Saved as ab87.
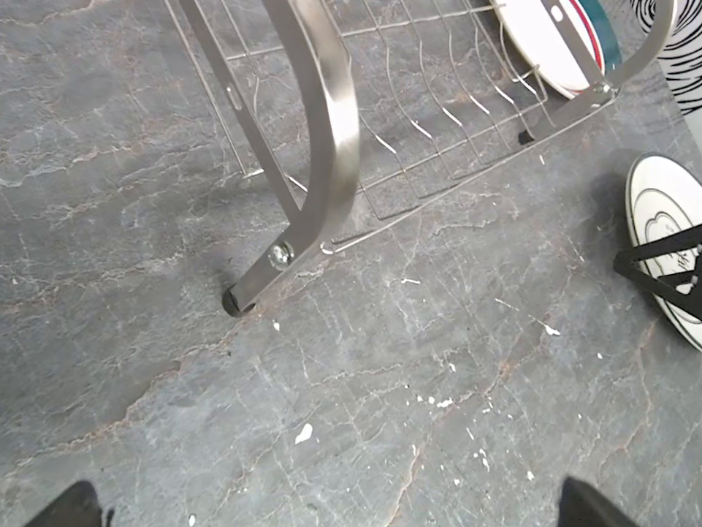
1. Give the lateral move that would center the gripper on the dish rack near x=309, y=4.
left 0.2 inches
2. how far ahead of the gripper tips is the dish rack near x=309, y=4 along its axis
3.7 inches
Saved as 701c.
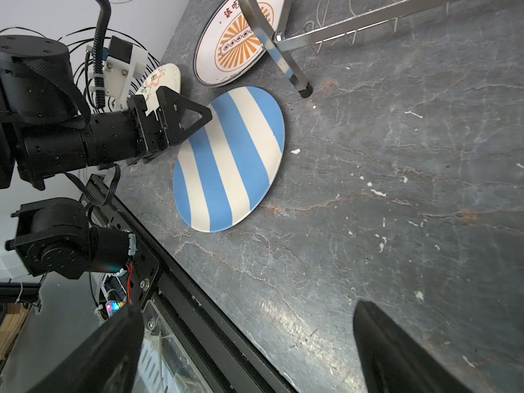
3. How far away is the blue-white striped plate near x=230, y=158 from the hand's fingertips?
10.4 inches
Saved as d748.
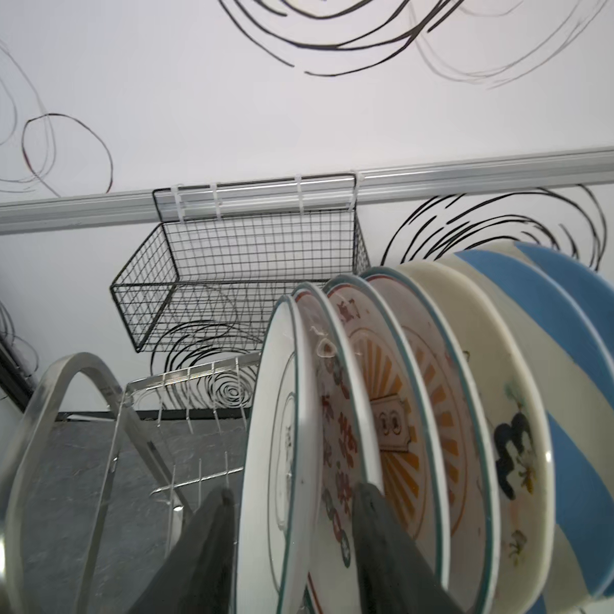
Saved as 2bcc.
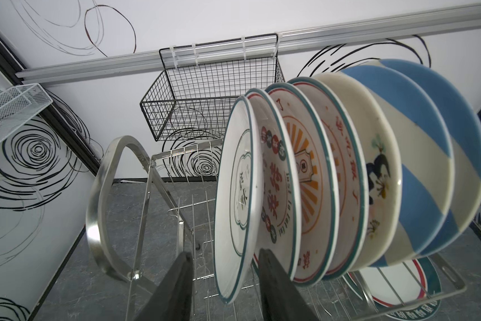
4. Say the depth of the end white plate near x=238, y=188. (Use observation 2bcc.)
8.7 inches
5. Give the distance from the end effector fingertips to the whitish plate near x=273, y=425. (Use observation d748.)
6.1 inches
